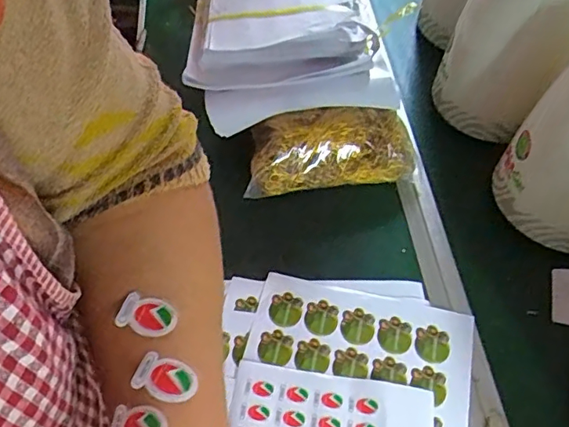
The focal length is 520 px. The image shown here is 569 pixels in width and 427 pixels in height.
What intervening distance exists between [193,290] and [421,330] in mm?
321

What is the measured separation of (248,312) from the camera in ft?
1.799

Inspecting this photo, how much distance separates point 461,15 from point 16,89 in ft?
1.998

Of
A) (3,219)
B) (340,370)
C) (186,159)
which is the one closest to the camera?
(3,219)

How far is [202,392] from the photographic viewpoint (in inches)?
9.77

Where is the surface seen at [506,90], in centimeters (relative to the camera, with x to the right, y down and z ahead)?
(30.3, -16.7, 71.2)

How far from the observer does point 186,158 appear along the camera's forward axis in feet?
1.028

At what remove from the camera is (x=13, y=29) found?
7.90 inches

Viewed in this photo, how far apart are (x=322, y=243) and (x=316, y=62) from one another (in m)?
0.208

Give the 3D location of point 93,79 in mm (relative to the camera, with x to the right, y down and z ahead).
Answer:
(-89, -62, 243)

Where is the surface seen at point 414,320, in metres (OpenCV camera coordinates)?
(0.134, 0.111, 0.542)

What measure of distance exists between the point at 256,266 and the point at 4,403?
38.0 cm

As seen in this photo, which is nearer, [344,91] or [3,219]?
[3,219]

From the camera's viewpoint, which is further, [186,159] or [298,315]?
[298,315]

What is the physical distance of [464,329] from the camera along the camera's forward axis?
0.539 meters

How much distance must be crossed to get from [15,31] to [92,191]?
10.1 cm

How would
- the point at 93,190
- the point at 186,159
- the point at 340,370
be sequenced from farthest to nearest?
1. the point at 340,370
2. the point at 186,159
3. the point at 93,190

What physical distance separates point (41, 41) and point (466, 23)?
586 millimetres

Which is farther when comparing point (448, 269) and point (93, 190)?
point (448, 269)

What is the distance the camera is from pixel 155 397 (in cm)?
24.1

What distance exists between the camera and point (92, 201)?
28.9cm

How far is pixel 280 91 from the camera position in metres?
0.605

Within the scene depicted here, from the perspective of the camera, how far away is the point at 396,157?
0.616 metres
